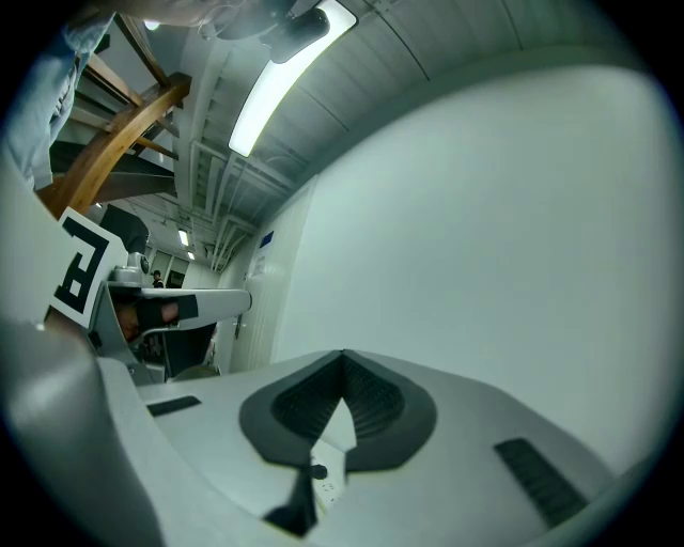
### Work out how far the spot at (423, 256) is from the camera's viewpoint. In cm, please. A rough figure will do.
36

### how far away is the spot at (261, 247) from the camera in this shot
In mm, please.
1374

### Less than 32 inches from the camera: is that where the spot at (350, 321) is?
Yes

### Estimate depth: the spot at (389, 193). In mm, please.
497

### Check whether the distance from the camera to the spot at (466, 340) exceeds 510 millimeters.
No

